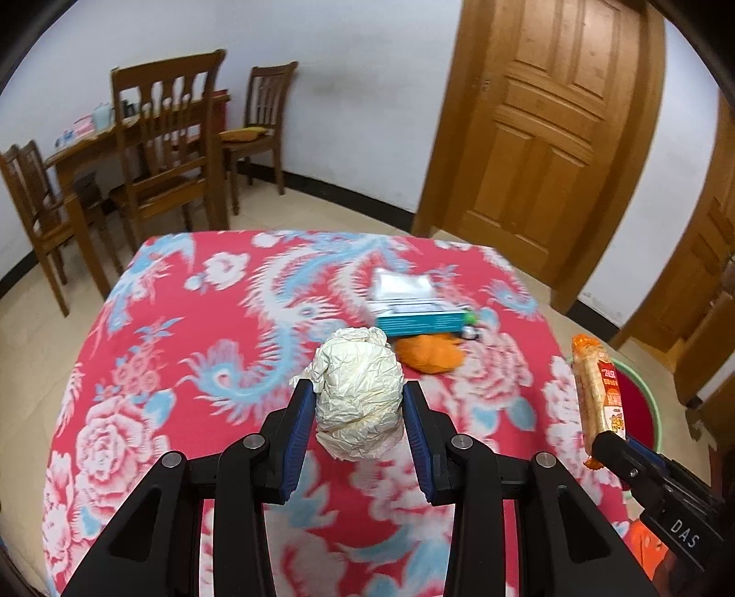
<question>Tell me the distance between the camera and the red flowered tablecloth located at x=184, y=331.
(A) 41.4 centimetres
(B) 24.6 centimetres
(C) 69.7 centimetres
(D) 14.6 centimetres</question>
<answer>B</answer>
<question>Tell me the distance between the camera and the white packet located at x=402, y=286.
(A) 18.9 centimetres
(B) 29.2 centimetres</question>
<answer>B</answer>
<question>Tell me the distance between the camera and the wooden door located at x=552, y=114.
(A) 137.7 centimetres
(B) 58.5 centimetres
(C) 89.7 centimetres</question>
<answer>C</answer>
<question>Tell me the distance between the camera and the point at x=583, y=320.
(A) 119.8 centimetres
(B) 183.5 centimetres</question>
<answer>A</answer>
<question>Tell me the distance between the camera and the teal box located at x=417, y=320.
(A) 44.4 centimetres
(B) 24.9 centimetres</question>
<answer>B</answer>
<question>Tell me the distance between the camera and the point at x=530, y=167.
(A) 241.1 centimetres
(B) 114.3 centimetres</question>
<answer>B</answer>
